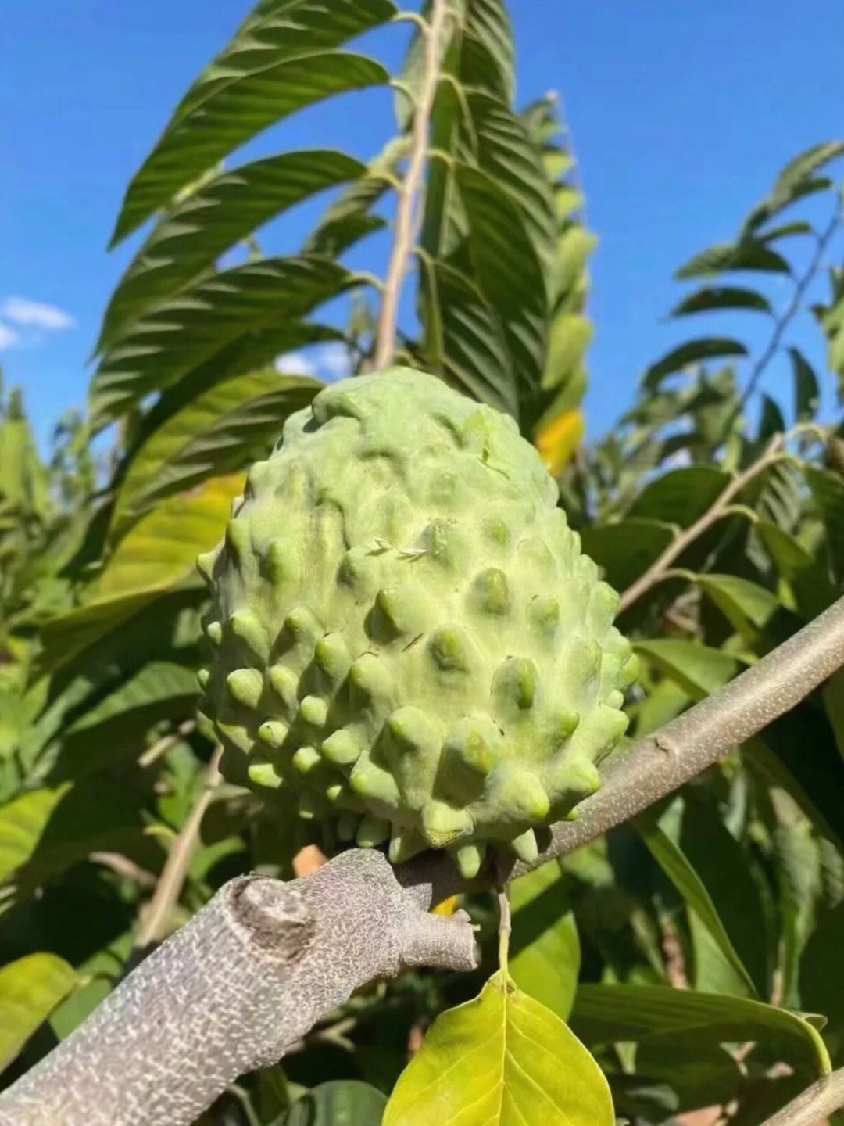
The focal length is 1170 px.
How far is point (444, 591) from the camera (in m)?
0.23
